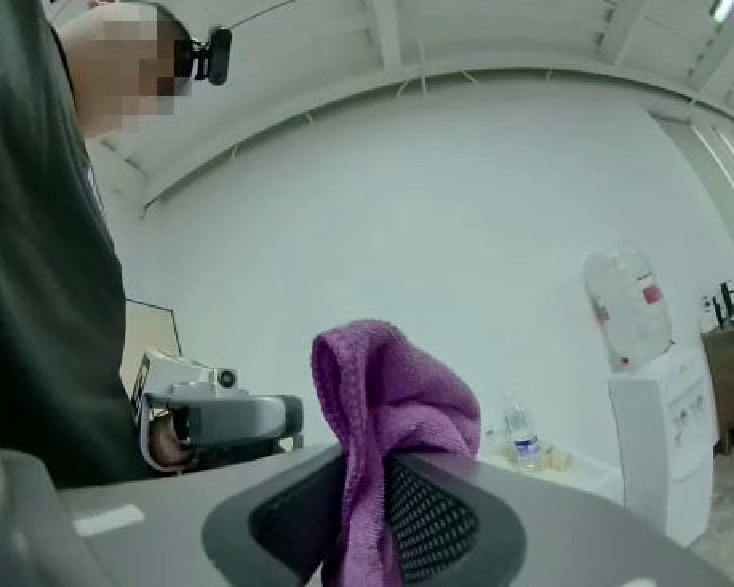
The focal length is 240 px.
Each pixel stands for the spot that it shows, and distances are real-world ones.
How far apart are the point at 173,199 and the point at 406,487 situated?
2370 millimetres

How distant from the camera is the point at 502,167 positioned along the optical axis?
3.568 feet

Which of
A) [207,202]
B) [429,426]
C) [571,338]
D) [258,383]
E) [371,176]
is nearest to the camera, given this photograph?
[429,426]

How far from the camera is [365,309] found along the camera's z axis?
102.1 centimetres

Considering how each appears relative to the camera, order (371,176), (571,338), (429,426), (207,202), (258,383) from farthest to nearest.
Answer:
(207,202) > (371,176) > (258,383) > (571,338) > (429,426)

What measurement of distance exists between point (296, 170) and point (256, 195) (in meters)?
0.283

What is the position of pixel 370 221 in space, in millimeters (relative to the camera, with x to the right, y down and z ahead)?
(14, -342, 1143)

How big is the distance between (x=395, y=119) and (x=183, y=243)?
5.165 ft

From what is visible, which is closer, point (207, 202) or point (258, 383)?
point (258, 383)

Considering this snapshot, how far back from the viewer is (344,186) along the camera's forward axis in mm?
1242

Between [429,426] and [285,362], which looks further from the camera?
[285,362]

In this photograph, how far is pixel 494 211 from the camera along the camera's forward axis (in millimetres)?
1024

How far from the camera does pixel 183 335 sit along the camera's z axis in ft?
4.031

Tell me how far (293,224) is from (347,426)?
1282 millimetres

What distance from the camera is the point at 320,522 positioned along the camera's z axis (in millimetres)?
70

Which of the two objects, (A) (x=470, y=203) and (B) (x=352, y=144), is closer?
(A) (x=470, y=203)

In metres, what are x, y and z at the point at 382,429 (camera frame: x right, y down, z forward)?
(0.006, 0.055, 0.089)

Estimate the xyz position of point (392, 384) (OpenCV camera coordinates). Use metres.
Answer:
(0.010, 0.037, 0.094)

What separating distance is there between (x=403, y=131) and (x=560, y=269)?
43.25 inches

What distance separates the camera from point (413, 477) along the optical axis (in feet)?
0.228

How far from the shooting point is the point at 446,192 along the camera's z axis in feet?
3.622

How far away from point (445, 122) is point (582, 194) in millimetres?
843

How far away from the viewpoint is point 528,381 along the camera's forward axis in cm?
78.6
